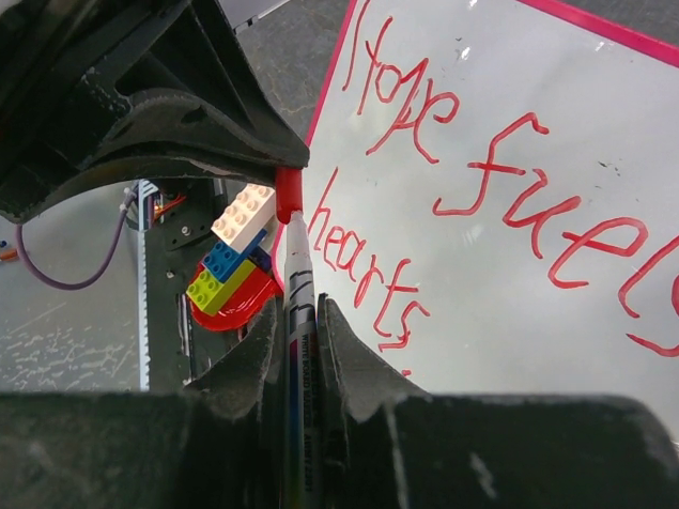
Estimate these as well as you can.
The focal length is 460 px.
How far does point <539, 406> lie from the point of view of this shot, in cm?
About 3.5cm.

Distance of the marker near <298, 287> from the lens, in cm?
About 15.0cm.

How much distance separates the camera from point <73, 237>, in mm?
About 625mm.

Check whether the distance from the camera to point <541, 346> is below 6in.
Nope.

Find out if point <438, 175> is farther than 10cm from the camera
Yep.

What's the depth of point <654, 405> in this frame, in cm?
About 19.7cm.

